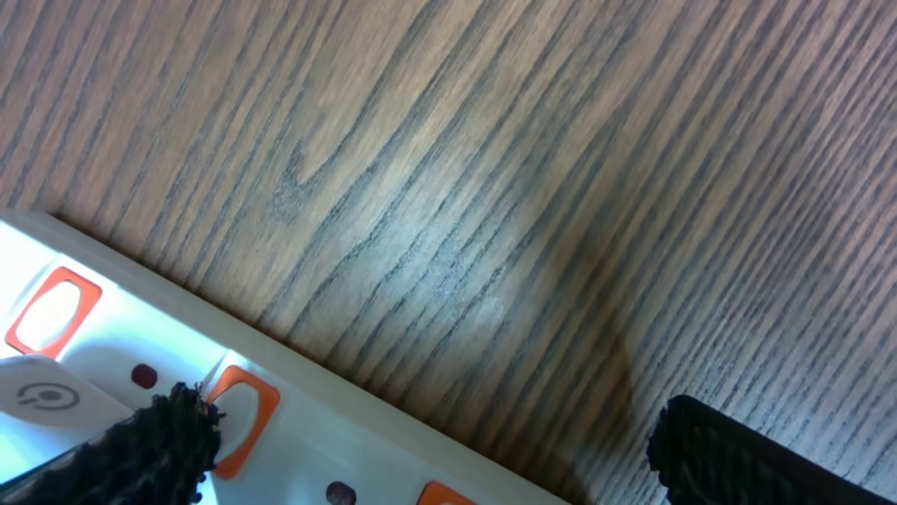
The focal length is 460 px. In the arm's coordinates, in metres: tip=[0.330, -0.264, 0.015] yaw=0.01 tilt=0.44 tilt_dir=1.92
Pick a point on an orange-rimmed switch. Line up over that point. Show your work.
Orange-rimmed switch: pixel (45, 327)
Spot straight below the gripper: (458, 382)
Error right in the image ≈ -0.102 m
Error up in the image ≈ 0.015 m
Image right, in the arm's axes = (cos(yaw), sin(yaw)) = (cos(0.01), sin(0.01)) = (1.000, 0.010)
Image up, in the arm's axes = (-sin(yaw), cos(yaw)) = (-0.010, 1.000)
Move = error right · image right + error up · image up = -0.102 · (1.000, 0.010) + 0.015 · (-0.010, 1.000) = (-0.102, 0.014) m
Target = tip + move = (0.330, -0.264) + (-0.102, 0.014) = (0.228, -0.250) m
Length of the move = √((-0.102)² + 0.014²) = 0.103 m
Already lined up (within 0.02 m)? 0.103 ≥ 0.02, so no
